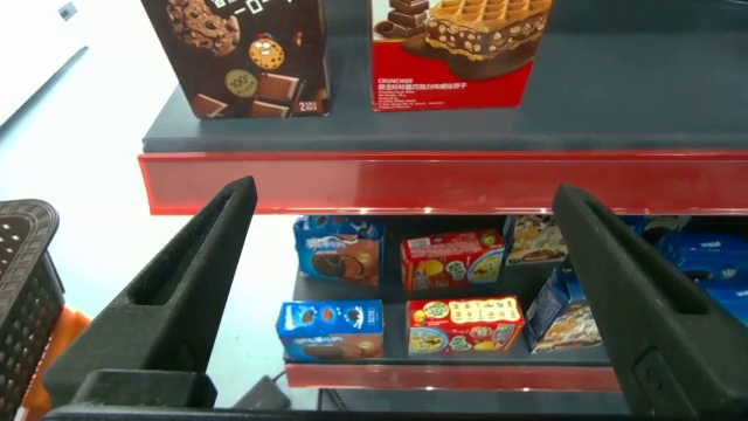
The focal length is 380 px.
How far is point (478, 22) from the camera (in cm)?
20.1
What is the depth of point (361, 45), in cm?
30.0
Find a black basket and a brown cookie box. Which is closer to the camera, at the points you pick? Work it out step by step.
Black basket: pixel (23, 291), depth: about 24.2 cm
Brown cookie box: pixel (240, 53), depth: about 21.2 cm
Depths: 21.2 < 24.2
Closer to the camera: brown cookie box
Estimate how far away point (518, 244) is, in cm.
58.9
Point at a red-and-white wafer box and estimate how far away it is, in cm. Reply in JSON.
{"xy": [455, 53], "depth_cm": 21.5}
